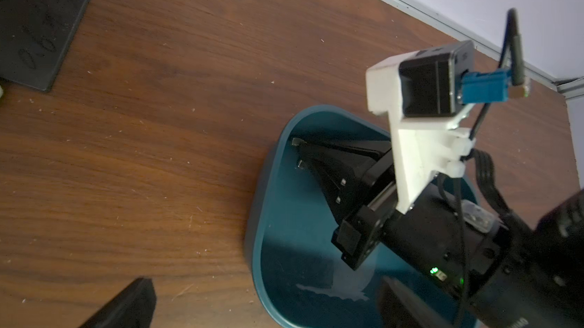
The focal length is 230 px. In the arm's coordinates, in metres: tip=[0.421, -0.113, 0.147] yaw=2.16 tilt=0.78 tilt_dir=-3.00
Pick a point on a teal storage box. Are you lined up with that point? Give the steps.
Teal storage box: at (320, 298)
Spot straight below the gripper: (207, 241)
Error right in the picture ≈ 0.110 m
Error up in the picture ≈ -0.054 m
Picture right, in the arm's axes = (cos(yaw), sin(yaw)) = (cos(2.16), sin(2.16)) = (-0.556, 0.831)
Picture up, in the arm's axes = (-sin(yaw), cos(yaw)) = (-0.831, -0.556)
Move = error right · picture right + error up · picture up = 0.110 · (-0.556, 0.831) + (-0.054) · (-0.831, -0.556) = (-0.016, 0.121) m
Target = tip + move = (0.421, -0.113) + (-0.016, 0.121) = (0.405, 0.008) m
Length of the move = √((-0.016)² + 0.121²) = 0.122 m
Lined up (within 0.02 m)? 0.122 ≥ 0.02, so no
